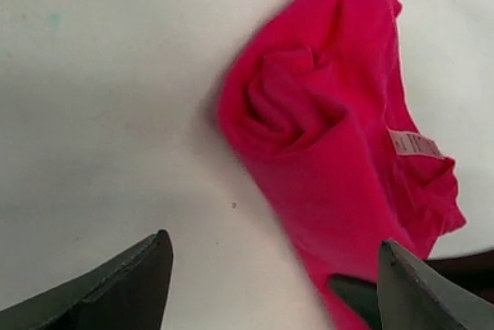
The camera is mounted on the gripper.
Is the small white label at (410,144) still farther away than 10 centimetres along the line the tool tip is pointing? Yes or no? yes
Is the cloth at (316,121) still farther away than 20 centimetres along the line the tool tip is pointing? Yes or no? no
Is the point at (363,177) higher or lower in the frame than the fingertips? higher
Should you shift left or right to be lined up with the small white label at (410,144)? right
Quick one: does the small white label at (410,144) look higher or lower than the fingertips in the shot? higher
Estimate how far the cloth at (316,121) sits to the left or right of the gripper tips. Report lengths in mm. 16 to the right
